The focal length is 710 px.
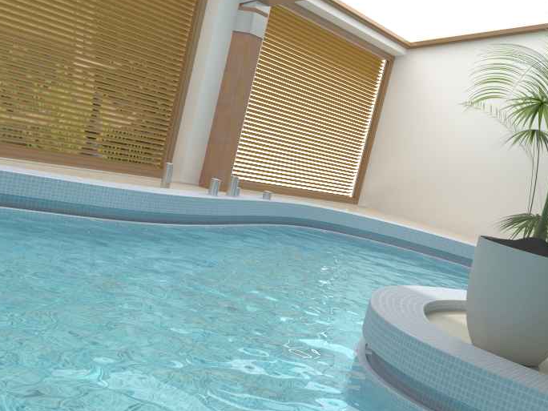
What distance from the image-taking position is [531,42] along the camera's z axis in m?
12.4

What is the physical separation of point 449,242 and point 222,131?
12.3ft

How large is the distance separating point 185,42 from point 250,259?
4271 millimetres

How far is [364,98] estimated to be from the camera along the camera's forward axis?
13.9 meters

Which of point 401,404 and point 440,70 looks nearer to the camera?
point 401,404

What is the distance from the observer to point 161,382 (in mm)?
3173

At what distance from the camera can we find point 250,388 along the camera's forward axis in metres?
3.34

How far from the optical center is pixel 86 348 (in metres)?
3.38

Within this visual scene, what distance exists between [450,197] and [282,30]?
14.5ft

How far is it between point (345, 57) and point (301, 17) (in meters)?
1.60

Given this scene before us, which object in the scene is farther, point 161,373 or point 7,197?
point 7,197

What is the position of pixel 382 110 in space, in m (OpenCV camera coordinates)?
(2.15, -1.87, 14.07)

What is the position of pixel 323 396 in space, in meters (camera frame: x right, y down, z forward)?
(0.24, 0.94, 3.46)

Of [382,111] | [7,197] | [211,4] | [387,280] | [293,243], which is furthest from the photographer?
[382,111]

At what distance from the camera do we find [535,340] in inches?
151

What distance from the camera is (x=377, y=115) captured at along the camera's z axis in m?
14.0

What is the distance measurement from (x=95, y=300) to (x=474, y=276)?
2.22 metres

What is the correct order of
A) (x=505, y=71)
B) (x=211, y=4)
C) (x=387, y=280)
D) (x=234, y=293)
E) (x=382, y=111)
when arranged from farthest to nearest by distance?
(x=382, y=111) → (x=505, y=71) → (x=211, y=4) → (x=387, y=280) → (x=234, y=293)

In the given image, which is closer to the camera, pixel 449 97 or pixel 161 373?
pixel 161 373

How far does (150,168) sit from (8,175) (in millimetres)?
3362

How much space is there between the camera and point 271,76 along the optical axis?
38.1ft

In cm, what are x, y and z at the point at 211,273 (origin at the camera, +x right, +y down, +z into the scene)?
(-50, 55, 573)

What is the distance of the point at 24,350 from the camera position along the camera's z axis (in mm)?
3188
